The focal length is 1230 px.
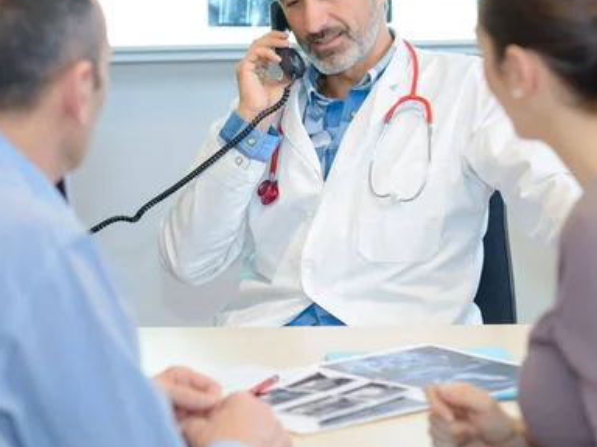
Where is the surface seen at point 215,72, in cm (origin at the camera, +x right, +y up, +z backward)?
(-22, 40, -322)

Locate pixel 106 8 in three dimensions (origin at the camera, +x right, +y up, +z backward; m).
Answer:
(-0.49, 0.55, -3.15)

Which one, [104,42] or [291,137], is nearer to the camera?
[104,42]

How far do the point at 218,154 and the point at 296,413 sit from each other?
97cm

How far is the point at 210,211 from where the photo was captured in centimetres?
241

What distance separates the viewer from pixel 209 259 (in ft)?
8.13

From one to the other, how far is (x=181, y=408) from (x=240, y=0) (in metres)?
1.81

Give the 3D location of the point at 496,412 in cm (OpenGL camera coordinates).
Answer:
(23, -22, -141)

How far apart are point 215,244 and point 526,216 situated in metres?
0.62

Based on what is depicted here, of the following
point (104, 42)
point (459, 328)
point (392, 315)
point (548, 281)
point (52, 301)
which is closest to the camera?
point (52, 301)

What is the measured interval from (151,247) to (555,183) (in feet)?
4.70

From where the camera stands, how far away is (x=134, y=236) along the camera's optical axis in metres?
3.33

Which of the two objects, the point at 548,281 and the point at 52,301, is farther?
the point at 548,281

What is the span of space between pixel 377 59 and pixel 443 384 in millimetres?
1090

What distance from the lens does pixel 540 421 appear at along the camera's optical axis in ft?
4.32

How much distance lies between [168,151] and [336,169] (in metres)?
0.99

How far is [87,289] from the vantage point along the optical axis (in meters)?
1.04

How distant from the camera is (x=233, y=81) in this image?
3.24 metres

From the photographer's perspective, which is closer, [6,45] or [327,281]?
[6,45]

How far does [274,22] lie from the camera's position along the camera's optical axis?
8.43ft

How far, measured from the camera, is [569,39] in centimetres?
127

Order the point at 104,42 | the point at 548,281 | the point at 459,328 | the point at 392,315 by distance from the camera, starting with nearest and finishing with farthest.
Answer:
the point at 104,42, the point at 459,328, the point at 392,315, the point at 548,281

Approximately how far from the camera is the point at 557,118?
1325 millimetres
